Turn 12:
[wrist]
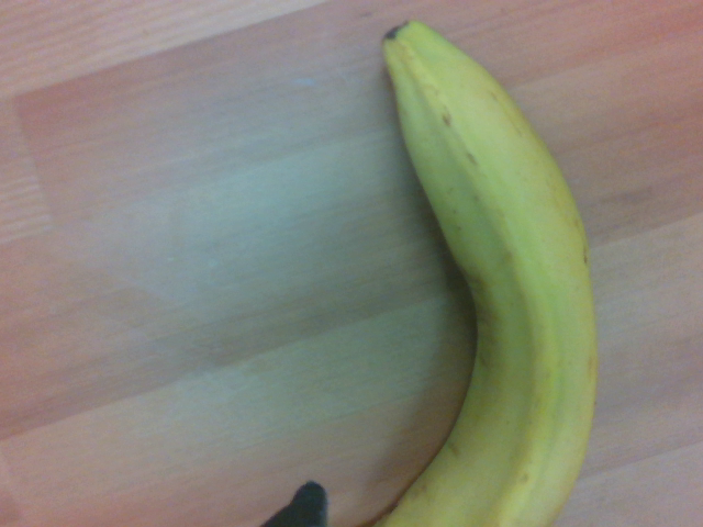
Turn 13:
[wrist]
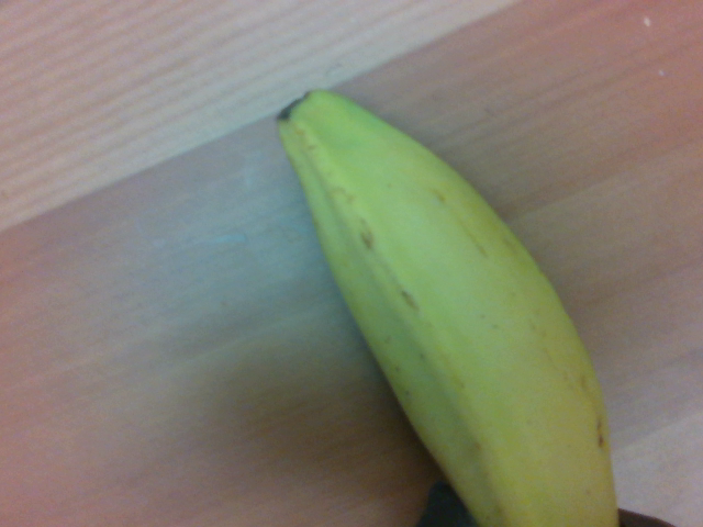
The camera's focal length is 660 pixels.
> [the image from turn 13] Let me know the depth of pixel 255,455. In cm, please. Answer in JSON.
{"value_cm": 12.5}
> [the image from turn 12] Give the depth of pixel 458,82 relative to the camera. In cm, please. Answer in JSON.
{"value_cm": 15.1}
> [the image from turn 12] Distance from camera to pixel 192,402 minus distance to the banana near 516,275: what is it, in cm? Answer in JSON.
{"value_cm": 2.5}
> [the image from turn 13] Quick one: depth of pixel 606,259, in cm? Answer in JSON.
{"value_cm": 12.2}
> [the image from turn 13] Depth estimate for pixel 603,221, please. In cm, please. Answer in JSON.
{"value_cm": 12.1}
